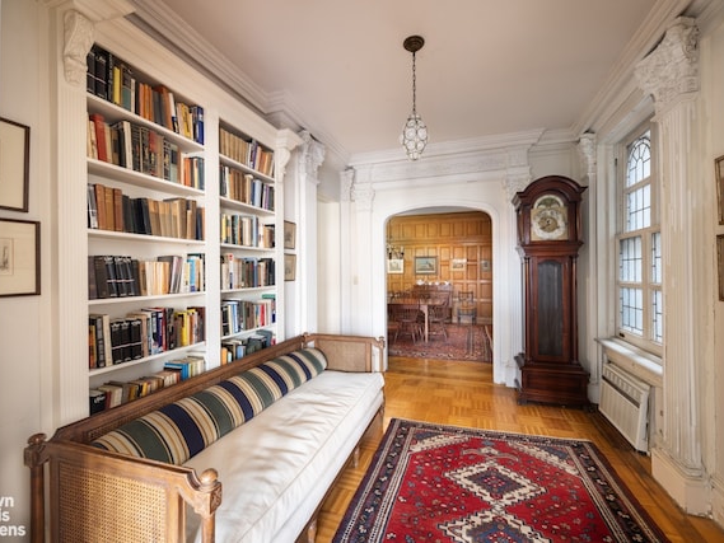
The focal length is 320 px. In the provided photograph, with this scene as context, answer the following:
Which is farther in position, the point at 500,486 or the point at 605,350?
the point at 605,350

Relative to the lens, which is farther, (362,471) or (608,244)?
(608,244)

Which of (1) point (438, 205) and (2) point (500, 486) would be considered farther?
(1) point (438, 205)

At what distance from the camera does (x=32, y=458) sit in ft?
4.23

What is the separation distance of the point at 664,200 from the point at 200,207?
3078 millimetres

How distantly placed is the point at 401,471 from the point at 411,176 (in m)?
3.59

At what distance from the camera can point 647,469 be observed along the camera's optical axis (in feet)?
7.32

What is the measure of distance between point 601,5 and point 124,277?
325 cm

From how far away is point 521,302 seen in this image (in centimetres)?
398

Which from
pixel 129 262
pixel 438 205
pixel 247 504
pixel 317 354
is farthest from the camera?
pixel 438 205

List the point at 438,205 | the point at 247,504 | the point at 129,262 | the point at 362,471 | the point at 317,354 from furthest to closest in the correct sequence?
the point at 438,205
the point at 317,354
the point at 362,471
the point at 129,262
the point at 247,504

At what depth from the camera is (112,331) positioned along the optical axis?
1688 mm

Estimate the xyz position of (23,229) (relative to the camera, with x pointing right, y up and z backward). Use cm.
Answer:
(-134, 17, -134)

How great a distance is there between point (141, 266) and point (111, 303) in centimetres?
24

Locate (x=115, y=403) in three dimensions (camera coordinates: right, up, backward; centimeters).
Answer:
(-127, -68, -171)

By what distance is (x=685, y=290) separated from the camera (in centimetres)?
185

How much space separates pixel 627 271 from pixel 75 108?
4.28 meters

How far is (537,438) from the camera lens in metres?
2.68

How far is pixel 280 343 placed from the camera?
2.90 m

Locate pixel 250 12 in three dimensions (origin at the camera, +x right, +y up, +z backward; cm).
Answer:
(-70, 164, -206)

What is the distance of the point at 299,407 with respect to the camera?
7.27 ft

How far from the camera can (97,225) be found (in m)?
1.63

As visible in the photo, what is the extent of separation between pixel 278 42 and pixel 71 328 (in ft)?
7.18
